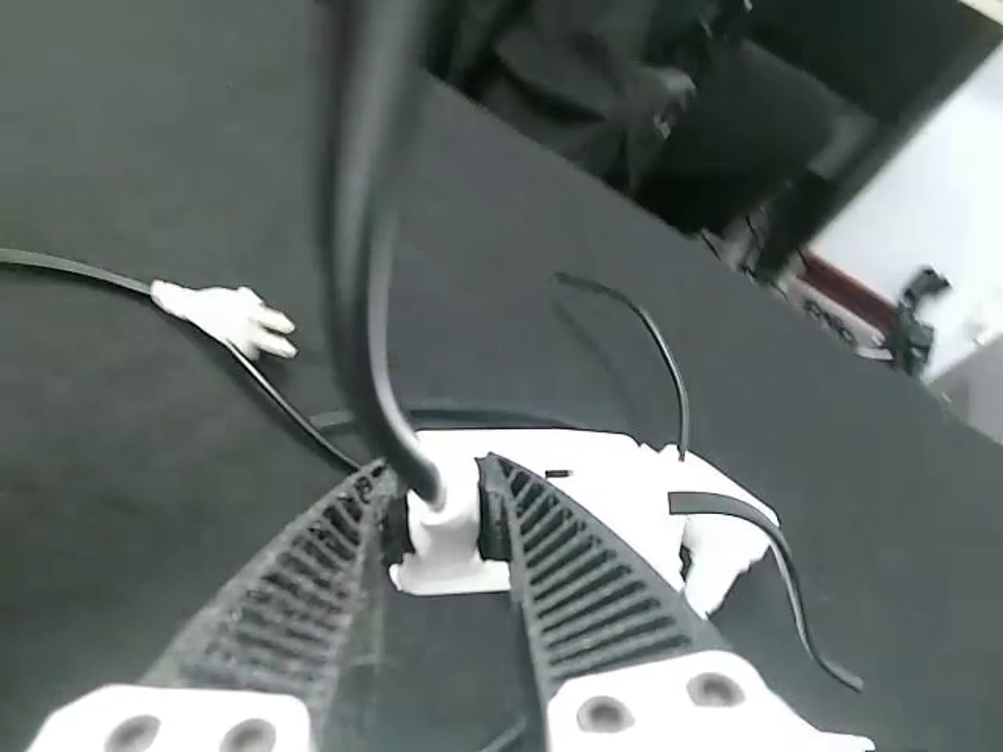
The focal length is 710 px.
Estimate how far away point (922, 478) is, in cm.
34.7
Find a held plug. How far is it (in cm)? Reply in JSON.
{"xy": [438, 541], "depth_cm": 12.3}
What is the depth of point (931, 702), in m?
0.275
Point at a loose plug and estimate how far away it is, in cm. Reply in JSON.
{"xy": [218, 314], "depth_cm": 26.4}
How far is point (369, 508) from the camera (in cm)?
11.4
